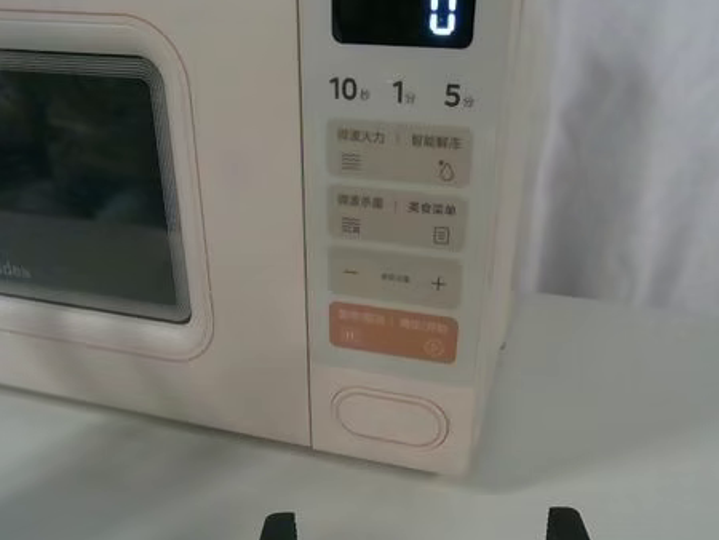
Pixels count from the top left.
The overall length of the button at <392, 417> works out to 5.7 cm.
From the look of it, the button at <392, 417> is 30.3 cm from the camera.
